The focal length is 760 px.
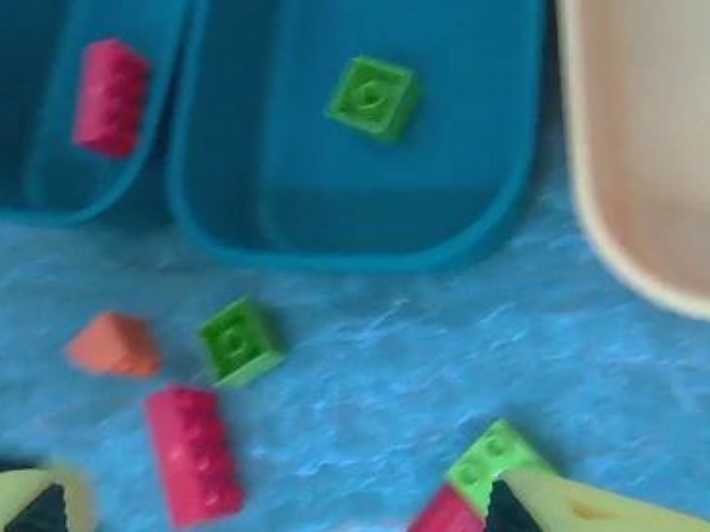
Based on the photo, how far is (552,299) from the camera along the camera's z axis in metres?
0.33

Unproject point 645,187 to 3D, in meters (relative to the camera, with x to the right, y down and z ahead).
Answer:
(0.117, -0.032, 0.319)

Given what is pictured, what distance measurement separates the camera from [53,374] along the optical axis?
0.43m

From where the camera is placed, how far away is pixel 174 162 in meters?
0.34

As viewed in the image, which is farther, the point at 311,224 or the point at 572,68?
the point at 311,224

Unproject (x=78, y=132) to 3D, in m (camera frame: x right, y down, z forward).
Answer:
(-0.160, -0.077, 0.418)

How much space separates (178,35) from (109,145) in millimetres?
94

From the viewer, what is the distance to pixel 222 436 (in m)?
0.37

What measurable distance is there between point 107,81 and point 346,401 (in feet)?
0.74

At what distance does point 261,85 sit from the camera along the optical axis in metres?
0.39

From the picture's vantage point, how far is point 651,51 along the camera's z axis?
1.079 feet

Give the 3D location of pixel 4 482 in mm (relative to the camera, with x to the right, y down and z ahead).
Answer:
(-39, 25, 82)

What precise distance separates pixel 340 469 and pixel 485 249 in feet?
0.40

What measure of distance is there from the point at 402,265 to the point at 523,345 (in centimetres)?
7.7

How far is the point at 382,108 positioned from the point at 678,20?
0.426 ft

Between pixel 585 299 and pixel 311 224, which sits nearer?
pixel 585 299

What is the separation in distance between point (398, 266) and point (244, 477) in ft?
0.49

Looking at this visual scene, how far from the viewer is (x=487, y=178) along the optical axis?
349 mm

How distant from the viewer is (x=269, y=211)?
38.7cm

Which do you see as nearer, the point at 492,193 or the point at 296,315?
the point at 492,193

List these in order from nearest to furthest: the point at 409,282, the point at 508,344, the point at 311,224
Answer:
the point at 508,344 < the point at 409,282 < the point at 311,224

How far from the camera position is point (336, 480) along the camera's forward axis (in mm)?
352

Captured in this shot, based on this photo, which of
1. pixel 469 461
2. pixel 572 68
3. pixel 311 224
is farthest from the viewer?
pixel 311 224
